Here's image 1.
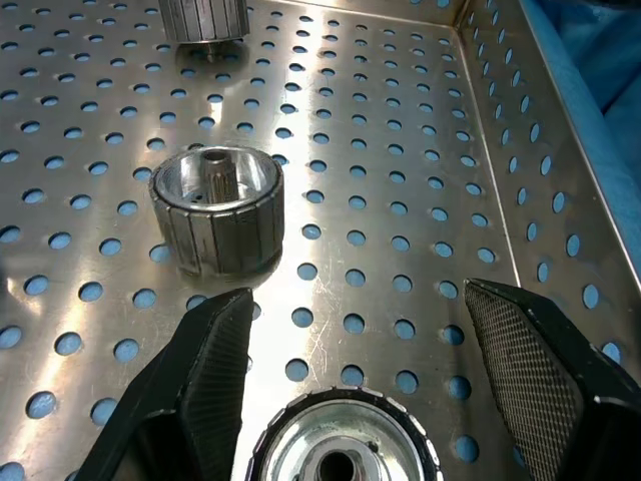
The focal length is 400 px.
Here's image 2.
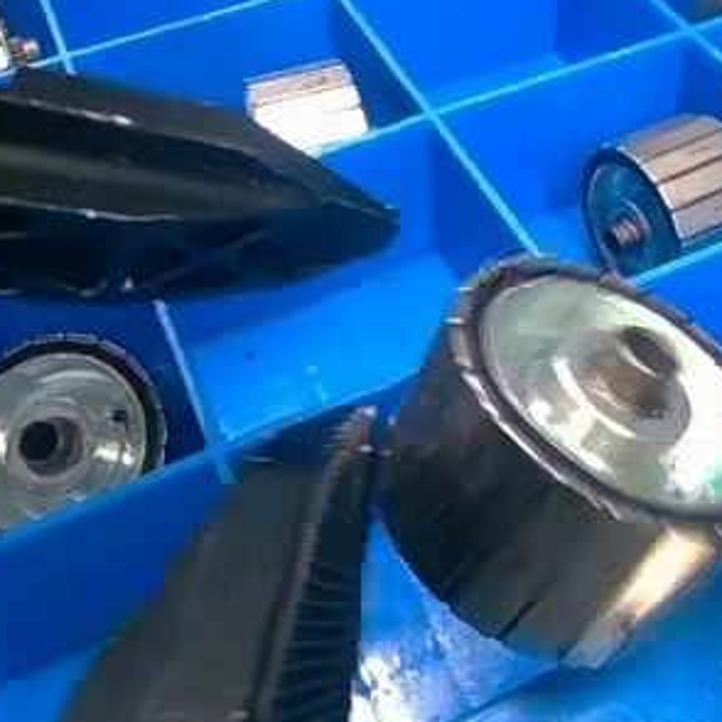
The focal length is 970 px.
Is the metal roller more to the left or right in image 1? Left.
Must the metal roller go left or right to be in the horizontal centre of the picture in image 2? Left.
